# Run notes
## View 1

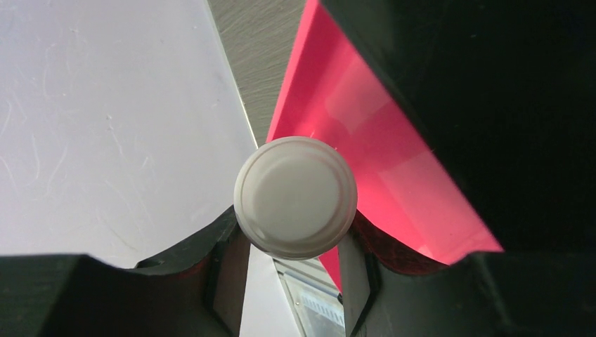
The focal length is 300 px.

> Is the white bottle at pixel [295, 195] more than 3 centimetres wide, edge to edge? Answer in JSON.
{"value": true}
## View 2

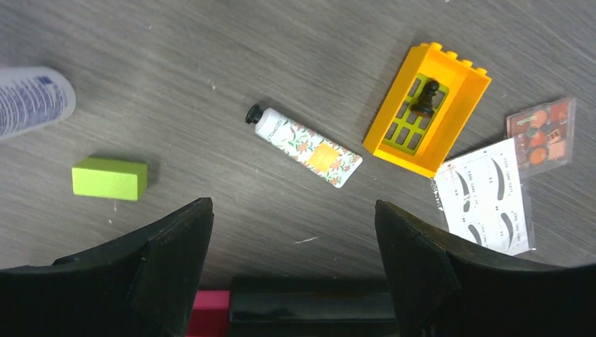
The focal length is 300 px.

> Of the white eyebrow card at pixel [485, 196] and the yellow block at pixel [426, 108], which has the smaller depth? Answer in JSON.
{"value": "yellow block"}
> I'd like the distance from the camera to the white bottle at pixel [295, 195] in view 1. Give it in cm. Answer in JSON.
{"value_cm": 10.0}
